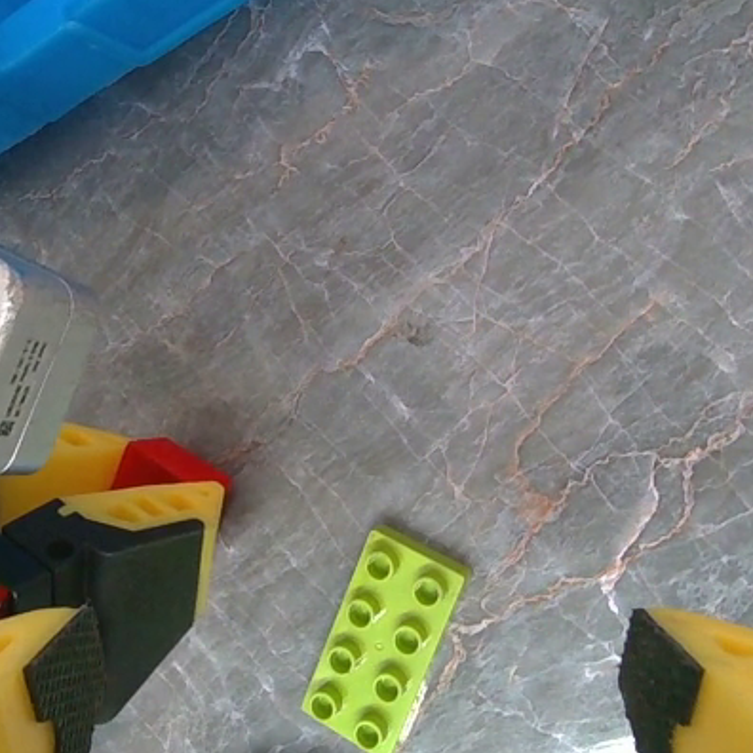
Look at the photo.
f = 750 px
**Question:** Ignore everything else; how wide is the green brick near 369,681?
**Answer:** 31 millimetres.

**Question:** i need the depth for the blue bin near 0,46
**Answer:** 223 millimetres.

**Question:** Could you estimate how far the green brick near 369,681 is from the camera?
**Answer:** 223 millimetres.

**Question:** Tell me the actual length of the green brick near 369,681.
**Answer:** 64 millimetres.

